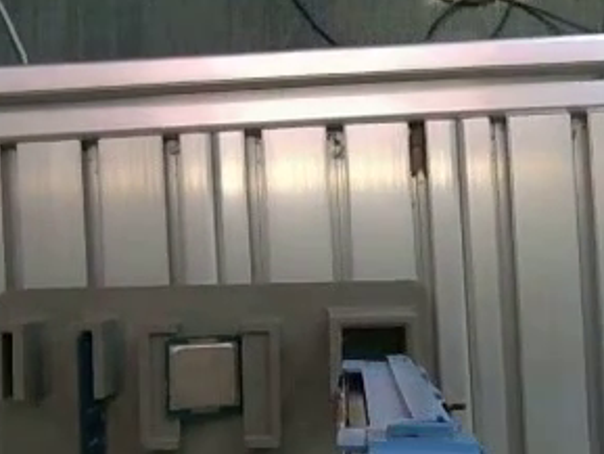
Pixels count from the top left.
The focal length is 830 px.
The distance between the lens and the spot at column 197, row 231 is four hundred eight millimetres.
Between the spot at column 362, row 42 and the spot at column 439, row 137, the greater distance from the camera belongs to the spot at column 362, row 42.
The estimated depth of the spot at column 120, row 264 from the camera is four hundred nine millimetres.
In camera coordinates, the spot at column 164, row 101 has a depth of four hundred sixteen millimetres.
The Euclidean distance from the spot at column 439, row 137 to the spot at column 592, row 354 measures one hundred thirty millimetres.
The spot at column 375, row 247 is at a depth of four hundred three millimetres.
